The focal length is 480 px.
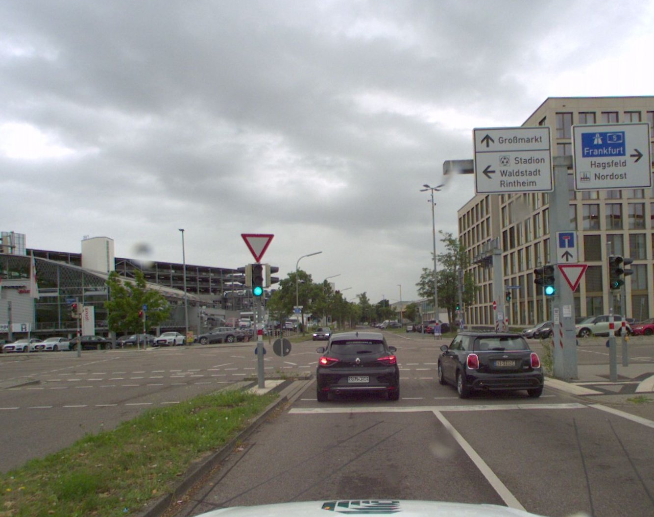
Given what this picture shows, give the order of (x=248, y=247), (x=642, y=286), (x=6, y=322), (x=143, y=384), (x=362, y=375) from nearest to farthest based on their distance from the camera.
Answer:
(x=362, y=375) → (x=248, y=247) → (x=143, y=384) → (x=642, y=286) → (x=6, y=322)

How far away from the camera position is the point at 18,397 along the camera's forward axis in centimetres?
1218

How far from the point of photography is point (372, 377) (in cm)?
882

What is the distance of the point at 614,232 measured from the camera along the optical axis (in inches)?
2094

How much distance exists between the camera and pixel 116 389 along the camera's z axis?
13.2 m

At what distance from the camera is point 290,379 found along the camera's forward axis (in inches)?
545

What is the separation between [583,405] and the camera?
8.17m

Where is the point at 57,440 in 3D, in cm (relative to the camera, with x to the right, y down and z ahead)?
(-384, 257, 673)

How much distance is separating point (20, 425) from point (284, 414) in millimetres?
4440

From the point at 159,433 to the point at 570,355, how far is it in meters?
18.6

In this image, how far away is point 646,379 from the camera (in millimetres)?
11343

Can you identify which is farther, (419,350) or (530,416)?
(419,350)

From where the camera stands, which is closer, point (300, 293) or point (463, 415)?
point (463, 415)

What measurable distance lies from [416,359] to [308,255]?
33501 millimetres

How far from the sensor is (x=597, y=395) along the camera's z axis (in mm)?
9037

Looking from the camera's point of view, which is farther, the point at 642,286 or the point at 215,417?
the point at 642,286

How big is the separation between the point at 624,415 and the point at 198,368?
1543 centimetres

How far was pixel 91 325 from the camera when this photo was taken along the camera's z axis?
48640mm

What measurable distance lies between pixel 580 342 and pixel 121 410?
24.2 m

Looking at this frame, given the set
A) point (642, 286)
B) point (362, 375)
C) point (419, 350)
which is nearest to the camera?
point (362, 375)

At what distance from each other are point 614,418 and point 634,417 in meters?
0.29

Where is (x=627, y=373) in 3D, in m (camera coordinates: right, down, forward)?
(8.53, 3.22, 12.73)

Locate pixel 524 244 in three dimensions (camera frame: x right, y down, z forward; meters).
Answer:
(26.12, -1.65, 61.92)
